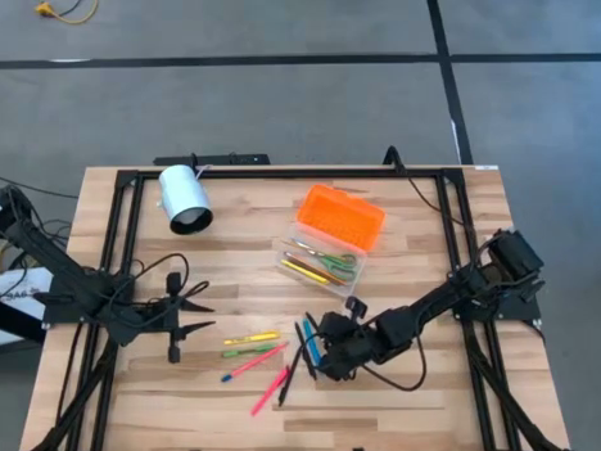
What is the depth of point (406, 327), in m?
0.748
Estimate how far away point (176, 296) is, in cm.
87.1
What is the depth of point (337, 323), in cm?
87.4
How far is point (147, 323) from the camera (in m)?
0.815
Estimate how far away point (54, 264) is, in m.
0.758
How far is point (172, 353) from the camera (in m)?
0.813
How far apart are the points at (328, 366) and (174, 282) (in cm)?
37.3
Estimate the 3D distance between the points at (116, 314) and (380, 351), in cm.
49.4
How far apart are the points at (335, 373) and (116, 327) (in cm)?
45.9
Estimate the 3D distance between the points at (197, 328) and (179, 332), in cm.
3.9
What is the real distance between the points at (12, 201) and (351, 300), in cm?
71.5
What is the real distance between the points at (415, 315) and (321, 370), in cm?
25.5
